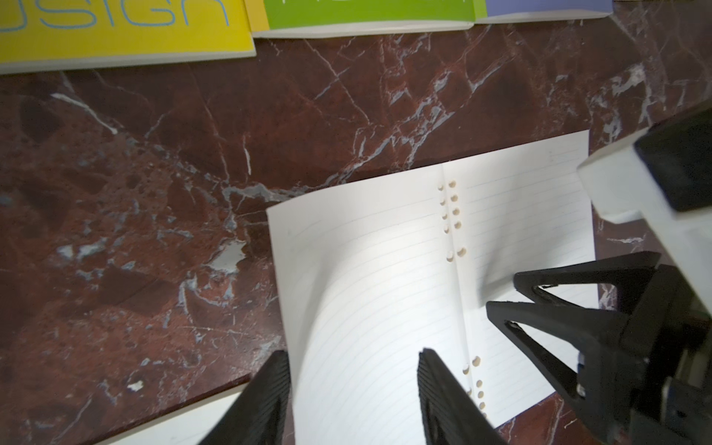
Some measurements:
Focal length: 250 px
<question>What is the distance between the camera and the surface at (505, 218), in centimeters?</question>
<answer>Looks like 19.9 centimeters.</answer>
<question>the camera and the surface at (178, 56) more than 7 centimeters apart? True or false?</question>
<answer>true</answer>
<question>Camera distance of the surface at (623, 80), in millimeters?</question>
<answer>Its depth is about 233 millimeters.</answer>
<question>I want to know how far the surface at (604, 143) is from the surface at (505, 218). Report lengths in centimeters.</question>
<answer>I get 13.4 centimeters.</answer>
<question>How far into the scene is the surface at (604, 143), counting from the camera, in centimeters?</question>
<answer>The surface at (604, 143) sits about 23.1 centimeters away.</answer>
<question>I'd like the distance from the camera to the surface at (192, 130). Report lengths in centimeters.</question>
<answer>About 13.1 centimeters from the camera.</answer>
